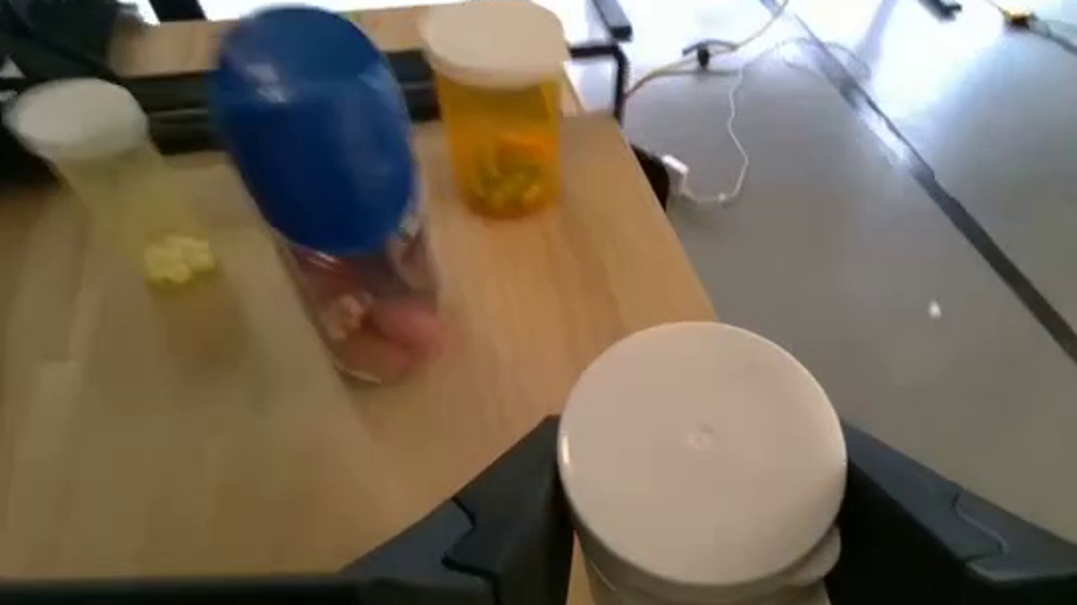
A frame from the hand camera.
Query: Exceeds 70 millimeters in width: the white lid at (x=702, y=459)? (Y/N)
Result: N
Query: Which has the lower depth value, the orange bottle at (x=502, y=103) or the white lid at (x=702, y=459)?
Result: The white lid
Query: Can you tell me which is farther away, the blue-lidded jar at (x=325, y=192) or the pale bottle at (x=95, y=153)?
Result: The pale bottle
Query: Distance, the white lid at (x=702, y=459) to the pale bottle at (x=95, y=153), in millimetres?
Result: 185 millimeters
